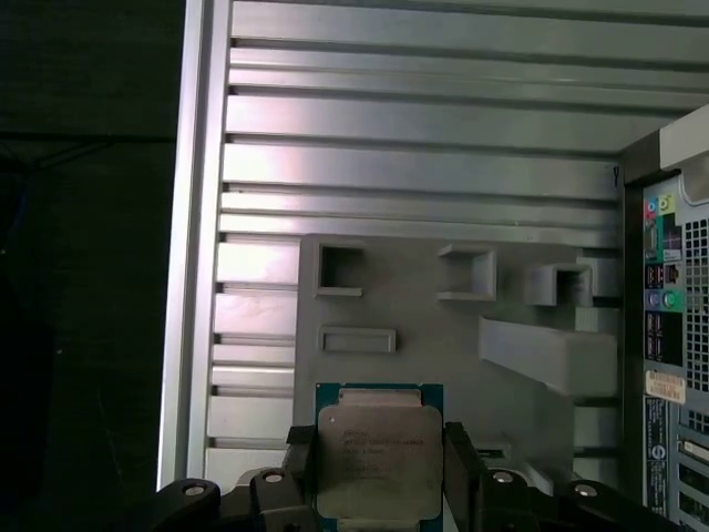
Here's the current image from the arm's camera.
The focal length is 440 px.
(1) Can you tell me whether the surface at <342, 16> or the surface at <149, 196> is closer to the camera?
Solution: The surface at <342, 16>
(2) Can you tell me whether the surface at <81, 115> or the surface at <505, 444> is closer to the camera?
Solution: The surface at <505, 444>
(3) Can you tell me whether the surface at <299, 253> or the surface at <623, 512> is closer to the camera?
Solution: The surface at <623, 512>
